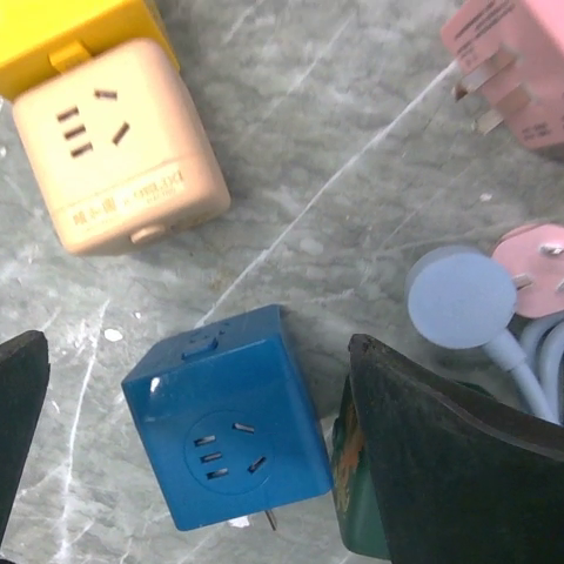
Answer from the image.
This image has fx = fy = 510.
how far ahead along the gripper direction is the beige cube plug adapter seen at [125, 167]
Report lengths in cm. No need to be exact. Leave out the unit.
5
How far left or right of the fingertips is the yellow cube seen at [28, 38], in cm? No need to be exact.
left 5
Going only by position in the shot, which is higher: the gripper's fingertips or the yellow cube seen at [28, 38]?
the yellow cube seen at [28, 38]
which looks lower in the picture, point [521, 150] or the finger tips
the finger tips
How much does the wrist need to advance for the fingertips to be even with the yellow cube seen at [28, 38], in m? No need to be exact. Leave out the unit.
0.08
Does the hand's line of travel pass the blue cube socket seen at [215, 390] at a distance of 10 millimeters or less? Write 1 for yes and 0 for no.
0
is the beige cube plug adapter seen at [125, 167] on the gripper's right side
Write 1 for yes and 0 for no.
0
